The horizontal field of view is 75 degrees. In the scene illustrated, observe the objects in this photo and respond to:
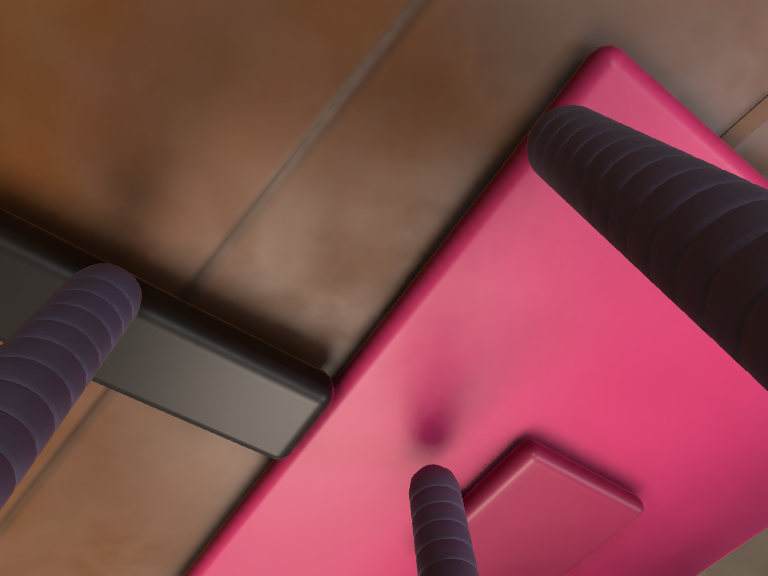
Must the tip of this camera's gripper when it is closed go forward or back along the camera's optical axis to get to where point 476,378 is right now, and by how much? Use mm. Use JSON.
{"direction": "forward", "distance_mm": 24}

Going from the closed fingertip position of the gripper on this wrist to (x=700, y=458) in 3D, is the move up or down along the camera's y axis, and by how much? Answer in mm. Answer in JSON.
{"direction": "down", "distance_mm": 55}

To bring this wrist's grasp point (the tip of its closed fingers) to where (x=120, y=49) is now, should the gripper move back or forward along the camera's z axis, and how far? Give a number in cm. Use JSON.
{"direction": "back", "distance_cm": 1.8}

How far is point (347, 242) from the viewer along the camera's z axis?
0.151 m

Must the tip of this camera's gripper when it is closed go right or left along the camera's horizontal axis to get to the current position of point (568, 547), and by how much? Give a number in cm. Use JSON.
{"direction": "right", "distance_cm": 7.5}

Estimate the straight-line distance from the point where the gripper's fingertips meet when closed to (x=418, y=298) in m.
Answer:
0.019

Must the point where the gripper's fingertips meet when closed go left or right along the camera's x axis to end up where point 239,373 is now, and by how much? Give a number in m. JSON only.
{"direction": "left", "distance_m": 0.038}

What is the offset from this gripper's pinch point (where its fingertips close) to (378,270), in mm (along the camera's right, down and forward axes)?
(3, -14, 16)

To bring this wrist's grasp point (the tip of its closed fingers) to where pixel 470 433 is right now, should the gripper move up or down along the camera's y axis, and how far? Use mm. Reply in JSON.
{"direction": "down", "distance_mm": 42}

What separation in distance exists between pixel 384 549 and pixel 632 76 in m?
0.187

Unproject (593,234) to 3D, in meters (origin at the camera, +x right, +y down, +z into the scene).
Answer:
(0.059, -0.015, 0.142)

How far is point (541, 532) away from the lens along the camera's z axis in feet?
0.616

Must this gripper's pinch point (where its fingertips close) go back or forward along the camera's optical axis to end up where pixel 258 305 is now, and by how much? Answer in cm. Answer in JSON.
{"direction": "forward", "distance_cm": 1.9}

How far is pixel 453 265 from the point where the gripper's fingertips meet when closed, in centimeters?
2.9

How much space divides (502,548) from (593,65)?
0.168 metres

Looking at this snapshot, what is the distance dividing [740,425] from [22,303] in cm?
23.2

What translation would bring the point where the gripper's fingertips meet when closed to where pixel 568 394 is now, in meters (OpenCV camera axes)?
(0.067, 0.027, 0.028)

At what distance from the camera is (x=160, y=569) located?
22.0 centimetres

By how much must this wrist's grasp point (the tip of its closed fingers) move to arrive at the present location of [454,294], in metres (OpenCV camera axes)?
(0.025, -0.006, 0.009)

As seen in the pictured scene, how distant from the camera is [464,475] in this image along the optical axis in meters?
0.185
